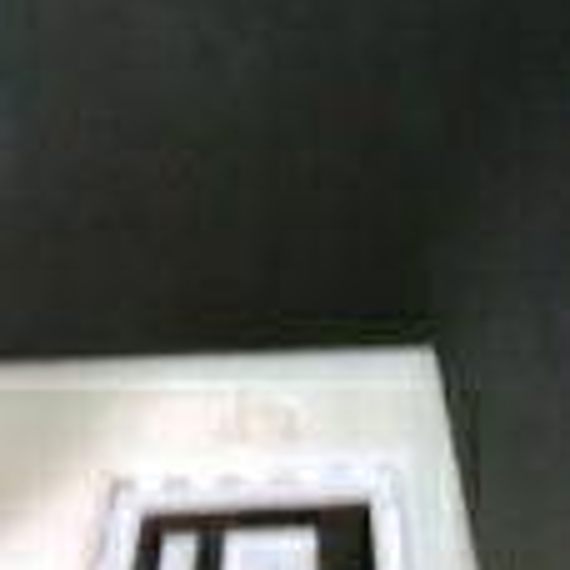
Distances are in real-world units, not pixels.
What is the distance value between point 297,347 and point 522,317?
0.031m

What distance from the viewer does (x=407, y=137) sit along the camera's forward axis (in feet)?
0.338

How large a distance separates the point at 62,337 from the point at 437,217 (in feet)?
0.170

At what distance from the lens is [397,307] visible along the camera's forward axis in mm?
107

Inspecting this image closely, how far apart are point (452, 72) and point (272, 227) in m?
0.026

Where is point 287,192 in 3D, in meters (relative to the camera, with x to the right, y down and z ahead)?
(0.000, -0.007, 0.105)

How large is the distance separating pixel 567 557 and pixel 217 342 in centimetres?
5.3

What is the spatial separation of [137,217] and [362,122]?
1.22 inches

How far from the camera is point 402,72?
0.102 meters

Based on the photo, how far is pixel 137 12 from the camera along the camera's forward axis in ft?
0.337

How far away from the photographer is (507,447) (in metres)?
0.109

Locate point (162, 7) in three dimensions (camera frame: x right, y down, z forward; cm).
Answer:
(-1.6, -2.0, 10.2)

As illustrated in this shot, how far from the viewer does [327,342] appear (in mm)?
108

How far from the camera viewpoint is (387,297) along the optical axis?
107 mm

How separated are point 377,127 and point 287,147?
12 mm

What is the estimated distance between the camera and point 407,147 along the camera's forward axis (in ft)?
0.339

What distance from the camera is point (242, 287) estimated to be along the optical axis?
0.353ft

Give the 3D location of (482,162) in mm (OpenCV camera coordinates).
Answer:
(26, -9, 103)
